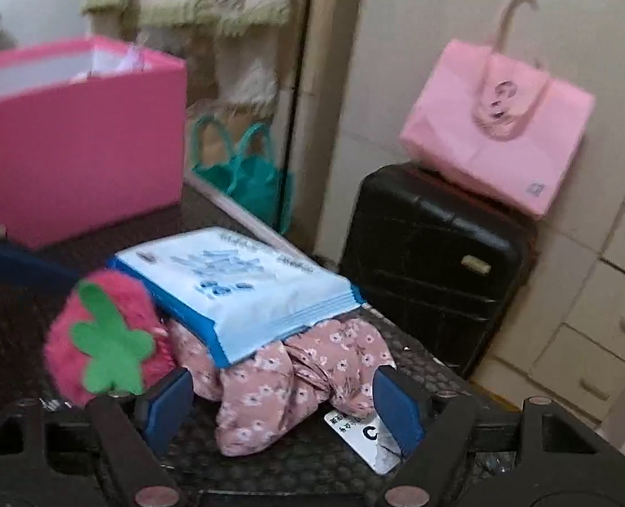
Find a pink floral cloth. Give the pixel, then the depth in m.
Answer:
(282, 387), 0.155 m

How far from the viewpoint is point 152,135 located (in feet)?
0.881

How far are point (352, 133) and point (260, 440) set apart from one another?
38.81 inches

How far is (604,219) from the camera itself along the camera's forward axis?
74.1 cm

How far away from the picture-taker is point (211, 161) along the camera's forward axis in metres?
1.173

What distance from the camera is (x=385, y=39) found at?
2.940 ft

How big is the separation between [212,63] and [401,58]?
70.1 cm

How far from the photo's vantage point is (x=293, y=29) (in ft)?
3.753

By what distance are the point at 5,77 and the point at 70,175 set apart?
20.6cm

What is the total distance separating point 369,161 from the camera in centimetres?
105.3

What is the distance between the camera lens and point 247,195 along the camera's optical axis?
3.437 feet

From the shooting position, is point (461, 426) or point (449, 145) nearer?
point (461, 426)

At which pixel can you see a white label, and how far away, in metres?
[364,435], 0.176 metres

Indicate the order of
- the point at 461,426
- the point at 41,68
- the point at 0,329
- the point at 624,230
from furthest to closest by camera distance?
the point at 624,230
the point at 41,68
the point at 0,329
the point at 461,426

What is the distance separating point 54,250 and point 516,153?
72.6 cm

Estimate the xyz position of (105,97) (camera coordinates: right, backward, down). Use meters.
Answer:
(-0.126, -0.227, -0.099)

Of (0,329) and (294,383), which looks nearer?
(294,383)

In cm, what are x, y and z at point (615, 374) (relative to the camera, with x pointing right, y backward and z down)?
(76.1, -81.9, 28.1)

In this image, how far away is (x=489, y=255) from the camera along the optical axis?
705mm
